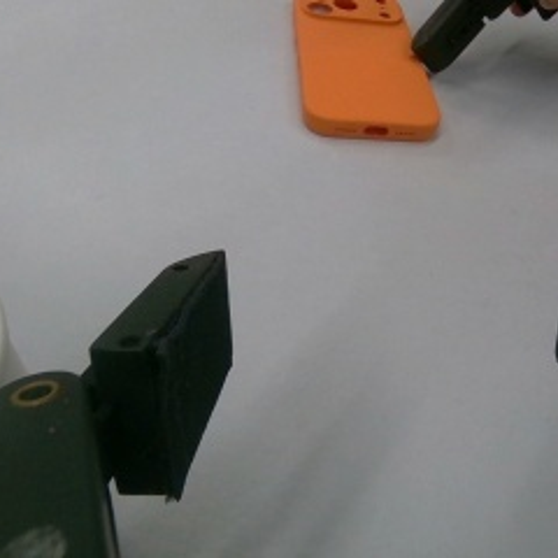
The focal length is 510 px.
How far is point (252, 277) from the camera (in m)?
0.204
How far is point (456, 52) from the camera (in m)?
0.301
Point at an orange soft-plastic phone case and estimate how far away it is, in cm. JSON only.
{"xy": [366, 91], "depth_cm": 27.8}
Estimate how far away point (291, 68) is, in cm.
30.2
